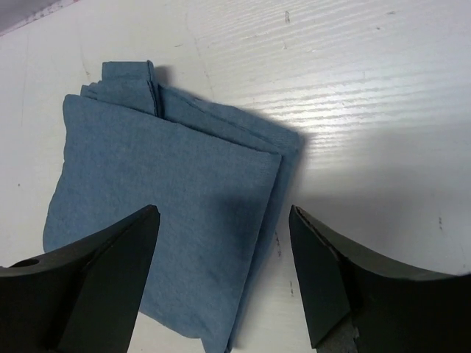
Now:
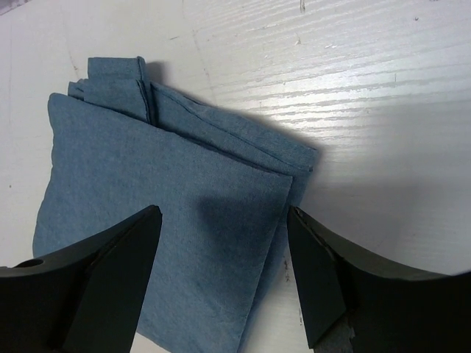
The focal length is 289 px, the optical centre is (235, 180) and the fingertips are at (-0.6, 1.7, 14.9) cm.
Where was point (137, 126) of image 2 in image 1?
[147, 118]
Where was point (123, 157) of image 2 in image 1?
[133, 146]
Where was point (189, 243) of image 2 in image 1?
[192, 221]
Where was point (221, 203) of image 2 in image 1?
[221, 182]
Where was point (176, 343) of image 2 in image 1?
[178, 320]
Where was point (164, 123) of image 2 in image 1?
[170, 118]
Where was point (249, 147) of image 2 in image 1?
[244, 134]
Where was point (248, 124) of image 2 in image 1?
[243, 114]
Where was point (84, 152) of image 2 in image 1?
[96, 145]
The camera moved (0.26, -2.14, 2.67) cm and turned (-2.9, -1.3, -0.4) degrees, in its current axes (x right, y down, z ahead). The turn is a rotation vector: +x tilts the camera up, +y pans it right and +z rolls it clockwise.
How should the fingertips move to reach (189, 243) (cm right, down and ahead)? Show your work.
In image 1: (192, 221)
Lens distortion: small
Corrected for the turn = (192, 221) rotated by (2.9, 1.3, 0.4) degrees = (199, 206)
Shift in y = 206 − 243 = -37 px
Pixels from centre = 206 − 180 = 26 px
Depth = (focal length × move down − pixels from centre × move ahead) ÷ shift = (289 × (-2.14) − 26 × 2.67) ÷ (-37) = (-618.46 − 69.42) ÷ (-37) = -687.88 ÷ (-37) = 18.6 cm
Right of the camera = (x − centre x) × depth ÷ focal length = (189 − 235) × 18.6 ÷ 289 = -3.0 cm
Down from the camera = (y − centre y) × depth ÷ focal length = (243 − 180) × 18.6 ÷ 289 = 4.1 cm
From the fingertips = (right, down, depth) − fingertips = (-3.0, 4.1, 18.6) − (-0.6, 1.7, 14.9) = (-2.4, 2.4, 3.7) cm
Between the fingers? no
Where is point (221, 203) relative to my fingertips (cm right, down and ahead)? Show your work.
In image 1: (221, 182)
Lens distortion: small
Corrected for the turn = (221, 182) rotated by (2.9, 1.3, 0.4) degrees = (228, 167)
Shift in y = 167 − 203 = -36 px
Pixels from centre = 167 − 180 = -13 px
Depth = (focal length × move down − pixels from centre × move ahead) ÷ shift = (289 × (-2.14) − (-13) × 2.67) ÷ (-36) = (-618.46 − (-34.71)) ÷ (-36) = -583.75 ÷ (-36) = 16.2 cm
Right of the camera = (x − centre x) × depth ÷ focal length = (221 − 235) × 16.2 ÷ 289 = -0.8 cm
Down from the camera = (y − centre y) × depth ÷ focal length = (203 − 180) × 16.2 ÷ 289 = 1.3 cm
From the fingertips = (right, down, depth) − fingertips = (-0.8, 1.3, 16.2) − (-0.6, 1.7, 14.9) = (-0.2, -0.4, 1.3) cm
Between the fingers? maybe
